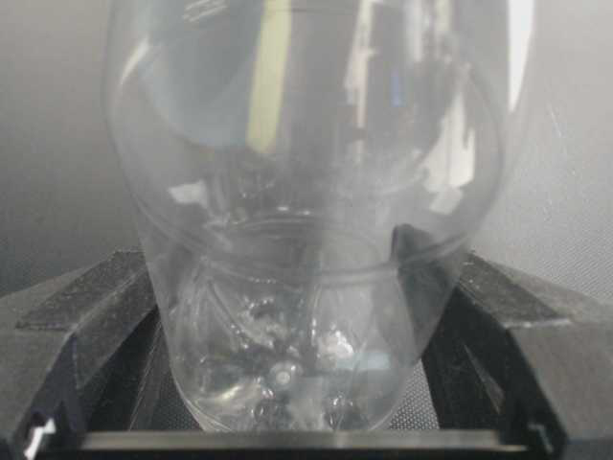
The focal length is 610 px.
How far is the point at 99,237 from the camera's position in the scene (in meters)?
0.146

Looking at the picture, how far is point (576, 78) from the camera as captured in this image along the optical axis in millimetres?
185

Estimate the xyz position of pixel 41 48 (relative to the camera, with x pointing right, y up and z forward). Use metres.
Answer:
(-0.076, 0.053, 0.181)

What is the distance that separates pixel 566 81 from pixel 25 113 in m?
0.158

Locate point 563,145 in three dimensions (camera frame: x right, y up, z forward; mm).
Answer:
(75, 23, 169)

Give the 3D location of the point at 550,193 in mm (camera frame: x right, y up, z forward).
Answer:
(67, 9, 160)

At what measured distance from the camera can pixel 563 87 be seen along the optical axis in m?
0.183

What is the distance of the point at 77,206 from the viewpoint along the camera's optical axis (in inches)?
5.90

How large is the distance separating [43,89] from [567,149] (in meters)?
0.148

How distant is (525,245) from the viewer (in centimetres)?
15.1

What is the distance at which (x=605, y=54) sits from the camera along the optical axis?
0.629ft

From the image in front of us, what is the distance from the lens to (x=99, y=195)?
0.153 m

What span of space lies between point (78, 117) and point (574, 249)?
134mm

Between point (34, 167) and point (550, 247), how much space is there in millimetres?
131

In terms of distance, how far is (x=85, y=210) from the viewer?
14.9cm

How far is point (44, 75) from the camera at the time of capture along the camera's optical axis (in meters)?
0.175

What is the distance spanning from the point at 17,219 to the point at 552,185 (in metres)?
0.136
